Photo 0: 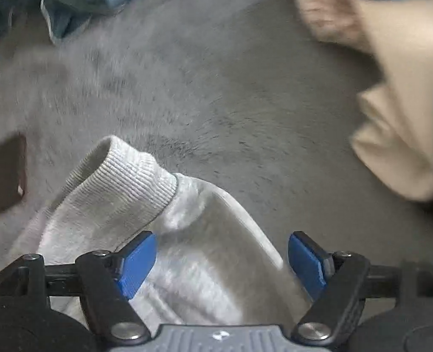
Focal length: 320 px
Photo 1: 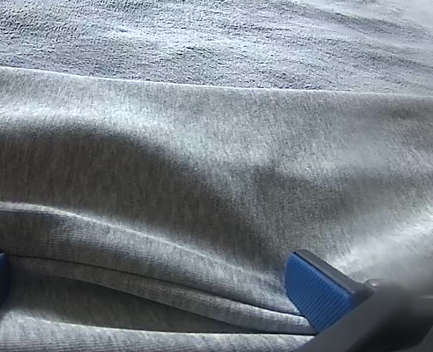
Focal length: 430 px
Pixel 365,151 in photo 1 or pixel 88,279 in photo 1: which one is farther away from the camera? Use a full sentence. Between pixel 365,151 in photo 1 and pixel 88,279 in photo 1, the greater distance from the camera belongs to pixel 365,151 in photo 1.
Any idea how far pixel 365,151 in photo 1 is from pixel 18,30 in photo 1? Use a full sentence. A straight line from pixel 365,151 in photo 1 to pixel 18,30 in photo 1 would be 26.4 cm long.
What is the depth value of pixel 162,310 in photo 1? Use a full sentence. Relative to the camera, pixel 162,310 in photo 1 sits at a depth of 13.7 cm.
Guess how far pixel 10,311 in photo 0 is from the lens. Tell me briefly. Pixel 10,311 in photo 0 sits 5.7 cm from the camera.
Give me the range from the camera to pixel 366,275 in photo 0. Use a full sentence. From the look of it, pixel 366,275 in photo 0 is 8.2 cm from the camera.
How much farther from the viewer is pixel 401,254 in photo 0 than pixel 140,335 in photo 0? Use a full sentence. The offset in depth of pixel 401,254 in photo 0 relative to pixel 140,335 in photo 0 is 11.0 cm.
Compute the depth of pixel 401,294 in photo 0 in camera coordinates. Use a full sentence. The range from the camera to pixel 401,294 in photo 0 is 6.7 cm.
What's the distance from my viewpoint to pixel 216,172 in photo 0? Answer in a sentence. The distance from the camera to pixel 216,172 in photo 0 comes out to 22.1 cm.
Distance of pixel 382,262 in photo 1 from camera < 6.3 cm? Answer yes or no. no
